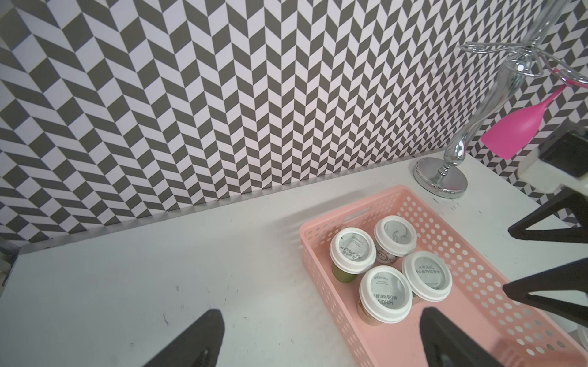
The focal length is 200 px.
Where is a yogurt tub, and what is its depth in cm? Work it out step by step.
Pixel: (384, 303)
Endpoints: (359, 292), (412, 300)
Size in the image = √((412 − 359)² + (300 − 292)²) = 54 px
Real size ≈ 7.1 cm
Distance from the camera = focal length × real size / size in the image = 200 × 7.1 / 54 = 26.3 cm
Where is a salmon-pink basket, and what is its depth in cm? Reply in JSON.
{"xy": [511, 329], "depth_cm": 31.9}
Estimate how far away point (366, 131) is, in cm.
53.8
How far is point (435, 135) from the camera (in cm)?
68.4
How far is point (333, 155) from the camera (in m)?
0.544
